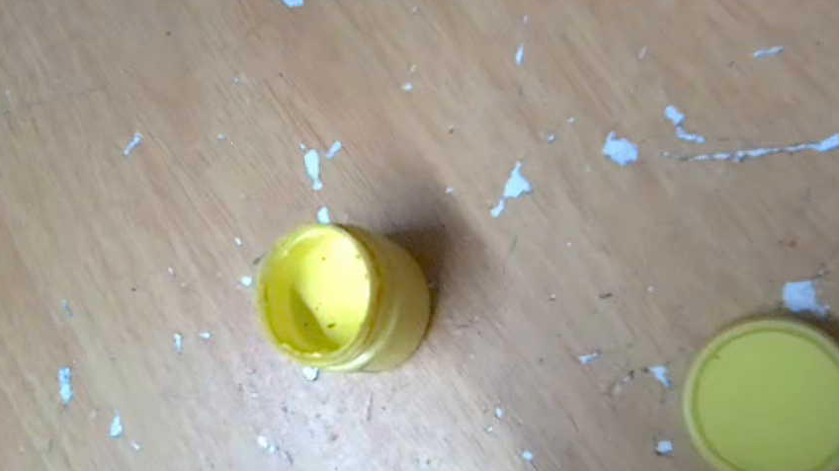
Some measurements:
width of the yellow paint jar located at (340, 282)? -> Somewhere near 4.1 centimeters.
